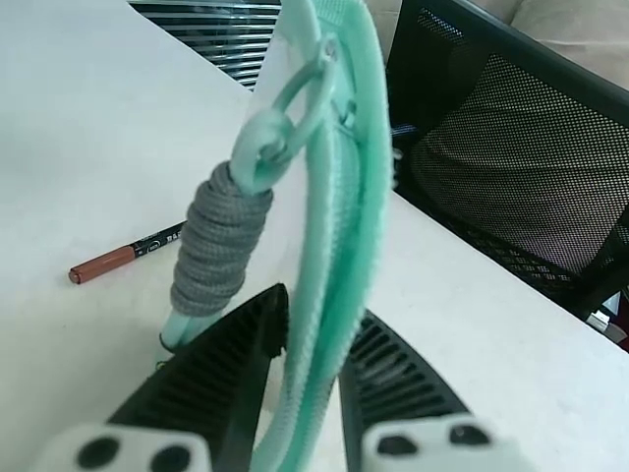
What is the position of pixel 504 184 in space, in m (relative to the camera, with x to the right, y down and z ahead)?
(0.272, -0.078, 0.670)

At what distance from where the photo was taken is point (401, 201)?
0.395 meters

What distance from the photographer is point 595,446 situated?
29.4cm

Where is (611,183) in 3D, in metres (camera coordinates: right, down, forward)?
(0.376, -0.069, 0.581)

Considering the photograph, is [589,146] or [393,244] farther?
[589,146]

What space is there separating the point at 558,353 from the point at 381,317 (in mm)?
148

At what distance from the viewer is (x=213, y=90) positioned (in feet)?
1.335

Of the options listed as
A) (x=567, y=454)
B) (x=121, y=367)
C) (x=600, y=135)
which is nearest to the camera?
(x=121, y=367)

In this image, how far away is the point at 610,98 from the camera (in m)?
0.535

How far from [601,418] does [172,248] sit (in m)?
0.316

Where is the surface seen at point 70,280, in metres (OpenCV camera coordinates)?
(-0.139, 0.024, 0.243)

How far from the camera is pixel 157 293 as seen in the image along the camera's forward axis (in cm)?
25.5

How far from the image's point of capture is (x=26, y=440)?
191mm

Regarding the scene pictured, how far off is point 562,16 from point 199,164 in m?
0.518

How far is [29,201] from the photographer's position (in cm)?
26.6

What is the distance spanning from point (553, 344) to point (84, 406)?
0.319 metres

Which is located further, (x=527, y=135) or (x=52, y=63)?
(x=527, y=135)

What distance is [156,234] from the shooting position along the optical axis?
0.273m

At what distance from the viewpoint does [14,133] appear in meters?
0.296

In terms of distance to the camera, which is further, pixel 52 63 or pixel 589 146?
pixel 589 146

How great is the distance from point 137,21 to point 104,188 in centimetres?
23.7

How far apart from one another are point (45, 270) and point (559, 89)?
1.924 ft

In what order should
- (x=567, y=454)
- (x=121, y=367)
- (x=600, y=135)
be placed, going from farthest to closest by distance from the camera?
(x=600, y=135)
(x=567, y=454)
(x=121, y=367)
